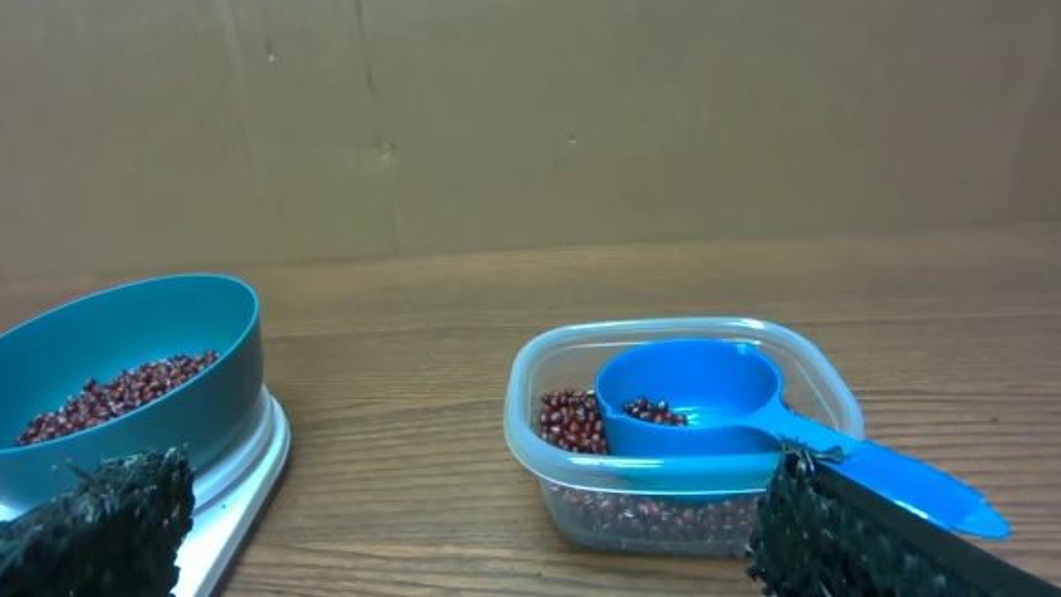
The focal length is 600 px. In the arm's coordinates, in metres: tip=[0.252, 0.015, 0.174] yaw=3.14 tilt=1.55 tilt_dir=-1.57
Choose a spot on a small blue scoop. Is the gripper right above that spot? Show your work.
Small blue scoop: pixel (718, 379)
Spot straight below the gripper: below the picture
Gap right in the picture ≈ 0.113 m
Gap up in the picture ≈ 0.192 m
Picture right, in the arm's axes = (cos(yaw), sin(yaw)) = (cos(3.14), sin(3.14)) = (-1.000, 0.002)
Picture up, in the arm's axes = (-sin(yaw), cos(yaw)) = (-0.002, -1.000)
Move = gap right × picture right + gap up × picture up = 0.113 × (-1.000, 0.002) + 0.192 × (-0.002, -1.000) = (-0.113, -0.192) m
Target = tip + move = (0.252, 0.015) + (-0.113, -0.192) = (0.139, -0.177) m
Length of the move = √((-0.113)² + (-0.192)²) = 0.223 m
Lined up (within 0.02 m)? 0.223 ≥ 0.02, so no
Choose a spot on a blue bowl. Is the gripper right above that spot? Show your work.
Blue bowl: pixel (156, 319)
Spot straight below the gripper: below the picture
Gap right in the picture ≈ -0.239 m
Gap up in the picture ≈ 0.276 m
Picture right, in the arm's axes = (cos(yaw), sin(yaw)) = (cos(3.14), sin(3.14)) = (-1.000, 0.002)
Picture up, in the arm's axes = (-sin(yaw), cos(yaw)) = (-0.002, -1.000)
Move = gap right × picture right + gap up × picture up = -0.239 × (-1.000, 0.002) + 0.276 × (-0.002, -1.000) = (0.238, -0.276) m
Target = tip + move = (0.252, 0.015) + (0.238, -0.276) = (0.490, -0.261) m
Length of the move = √(0.238² + (-0.276)²) = 0.364 m
Lined up (within 0.02 m)? 0.364 ≥ 0.02, so no
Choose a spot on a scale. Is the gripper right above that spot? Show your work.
Scale: pixel (235, 484)
Spot straight below the gripper: below the picture
Gap right in the picture ≈ -0.157 m
Gap up in the picture ≈ 0.171 m
Picture right, in the arm's axes = (cos(yaw), sin(yaw)) = (cos(3.14), sin(3.14)) = (-1.000, 0.002)
Picture up, in the arm's axes = (-sin(yaw), cos(yaw)) = (-0.002, -1.000)
Move = gap right × picture right + gap up × picture up = -0.157 × (-1.000, 0.002) + 0.171 × (-0.002, -1.000) = (0.157, -0.171) m
Target = tip + move = (0.252, 0.015) + (0.157, -0.171) = (0.409, -0.156) m
Length of the move = √(0.157² + (-0.171)²) = 0.232 m
Lined up (within 0.02 m)? 0.232 ≥ 0.02, so no
